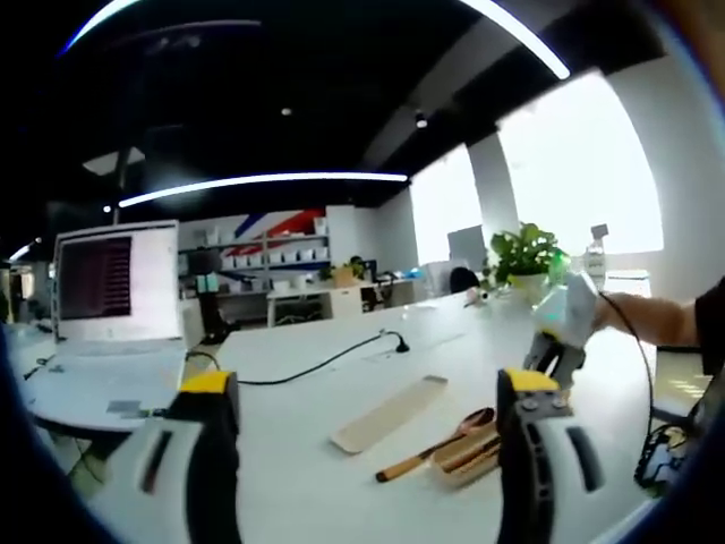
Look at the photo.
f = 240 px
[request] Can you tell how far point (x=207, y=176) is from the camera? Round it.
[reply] 11 ft
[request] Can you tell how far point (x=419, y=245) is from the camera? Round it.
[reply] 15 ft
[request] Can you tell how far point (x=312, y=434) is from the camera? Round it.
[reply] 1 ft
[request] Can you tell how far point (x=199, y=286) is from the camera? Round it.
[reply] 10 ft
